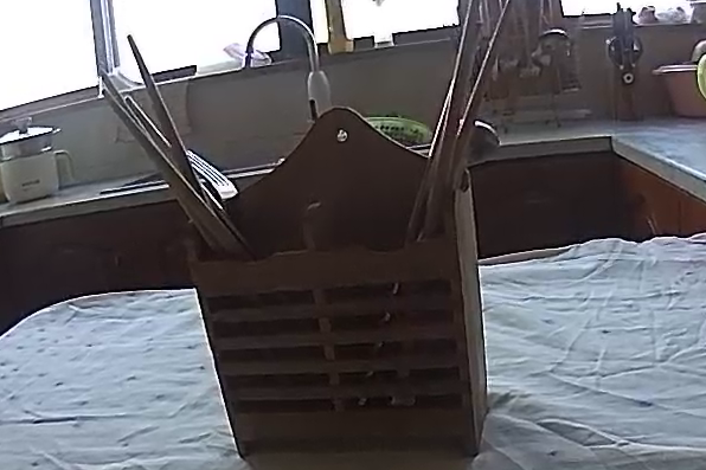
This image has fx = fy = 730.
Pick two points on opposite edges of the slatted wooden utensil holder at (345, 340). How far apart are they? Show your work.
True span ≈ 19.7 cm
Edges: (332, 109), (343, 450)
Span in the image = sqrt((343 - 332)^2 + (450 - 109)^2) = 341 px
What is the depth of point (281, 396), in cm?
39.8
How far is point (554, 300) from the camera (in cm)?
61.4
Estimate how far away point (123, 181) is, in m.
1.850
